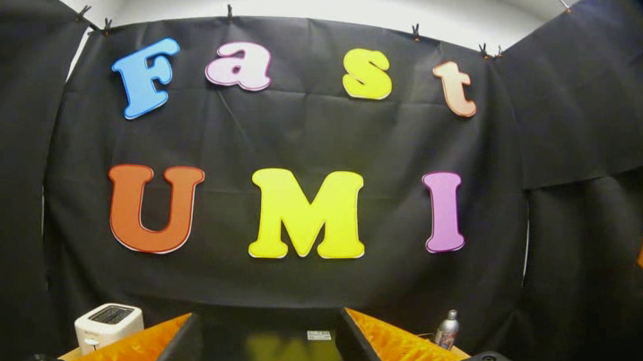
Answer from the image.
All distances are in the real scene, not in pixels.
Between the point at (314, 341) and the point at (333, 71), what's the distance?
89.2 cm
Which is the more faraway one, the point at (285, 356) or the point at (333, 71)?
The point at (333, 71)
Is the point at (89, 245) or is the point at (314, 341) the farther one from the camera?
The point at (89, 245)
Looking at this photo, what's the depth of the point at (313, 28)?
95.7 cm
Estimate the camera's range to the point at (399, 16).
128.1 cm
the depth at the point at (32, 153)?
51.0 cm
